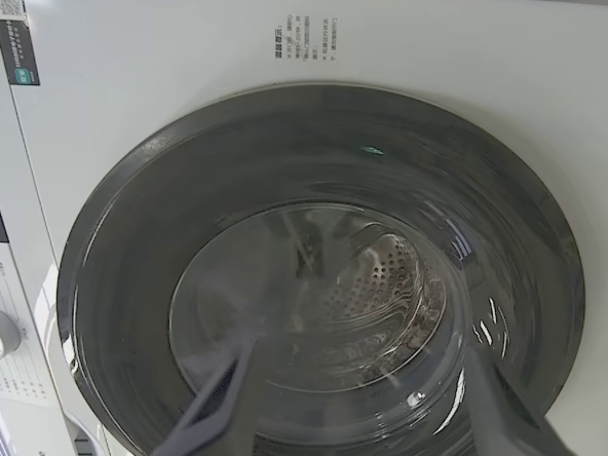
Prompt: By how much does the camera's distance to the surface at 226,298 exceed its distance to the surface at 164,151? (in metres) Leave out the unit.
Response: 0.127

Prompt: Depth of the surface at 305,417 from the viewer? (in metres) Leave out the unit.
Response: 0.542

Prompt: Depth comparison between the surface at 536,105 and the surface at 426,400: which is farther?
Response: surface at 426,400

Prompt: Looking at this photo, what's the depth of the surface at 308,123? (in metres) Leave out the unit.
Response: 0.357

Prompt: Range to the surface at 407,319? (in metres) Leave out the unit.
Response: 0.511

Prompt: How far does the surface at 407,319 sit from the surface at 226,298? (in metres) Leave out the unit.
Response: 0.183

